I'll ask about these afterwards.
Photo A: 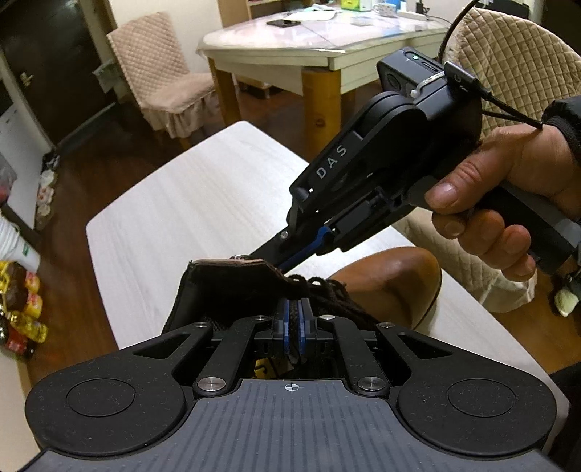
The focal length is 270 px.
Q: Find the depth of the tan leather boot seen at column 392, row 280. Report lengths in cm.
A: 24.3
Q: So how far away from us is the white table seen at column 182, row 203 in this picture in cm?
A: 42.0
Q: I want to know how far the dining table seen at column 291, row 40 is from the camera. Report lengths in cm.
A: 65.6
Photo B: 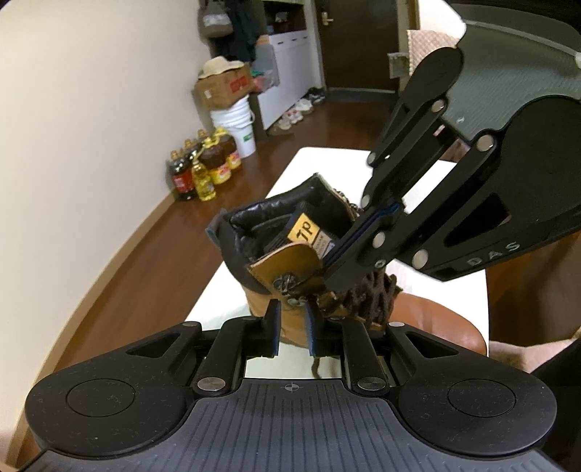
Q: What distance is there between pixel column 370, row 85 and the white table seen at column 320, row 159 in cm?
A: 299.8
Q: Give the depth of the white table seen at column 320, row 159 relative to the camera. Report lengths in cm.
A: 62.9
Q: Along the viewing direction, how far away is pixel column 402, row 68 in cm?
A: 222.8
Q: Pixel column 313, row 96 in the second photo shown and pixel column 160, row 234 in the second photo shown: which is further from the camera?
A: pixel column 313, row 96 in the second photo shown
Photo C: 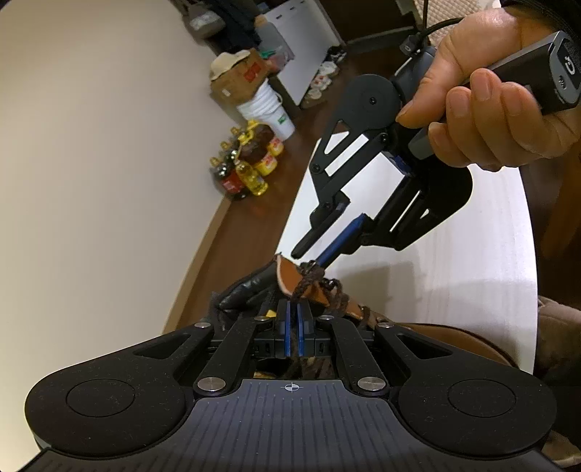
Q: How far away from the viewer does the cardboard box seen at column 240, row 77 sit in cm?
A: 164.1
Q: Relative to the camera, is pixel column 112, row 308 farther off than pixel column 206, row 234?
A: No.
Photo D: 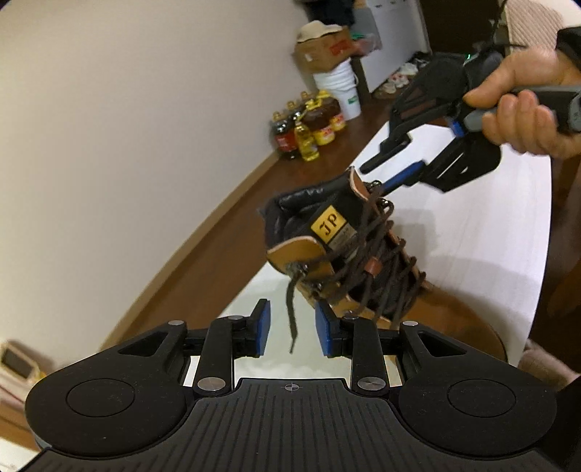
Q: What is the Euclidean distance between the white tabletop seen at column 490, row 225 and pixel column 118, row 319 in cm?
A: 193.8
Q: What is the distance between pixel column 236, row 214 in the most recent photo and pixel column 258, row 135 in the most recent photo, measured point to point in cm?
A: 59.2
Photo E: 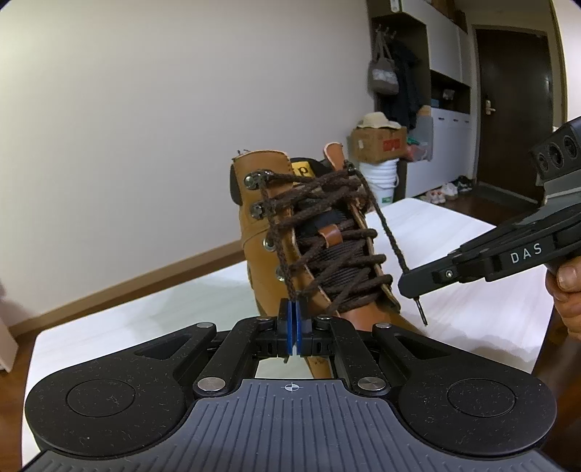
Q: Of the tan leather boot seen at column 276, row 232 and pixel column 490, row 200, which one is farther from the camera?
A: pixel column 490, row 200
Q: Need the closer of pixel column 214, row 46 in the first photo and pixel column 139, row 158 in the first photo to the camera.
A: pixel column 214, row 46 in the first photo
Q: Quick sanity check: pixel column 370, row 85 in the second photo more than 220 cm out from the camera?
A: Yes.
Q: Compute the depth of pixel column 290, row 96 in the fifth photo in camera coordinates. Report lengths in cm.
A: 161.5
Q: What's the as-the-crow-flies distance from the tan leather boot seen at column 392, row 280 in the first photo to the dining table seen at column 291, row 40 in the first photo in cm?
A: 76.1
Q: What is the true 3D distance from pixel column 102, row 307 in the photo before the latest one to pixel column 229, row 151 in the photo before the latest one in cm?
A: 133.2
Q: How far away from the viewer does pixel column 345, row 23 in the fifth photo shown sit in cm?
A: 157.7
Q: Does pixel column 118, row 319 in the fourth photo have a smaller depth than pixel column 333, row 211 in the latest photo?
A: No.
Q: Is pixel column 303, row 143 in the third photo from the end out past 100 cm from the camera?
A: Yes.
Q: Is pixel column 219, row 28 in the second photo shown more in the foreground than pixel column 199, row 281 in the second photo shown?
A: No.
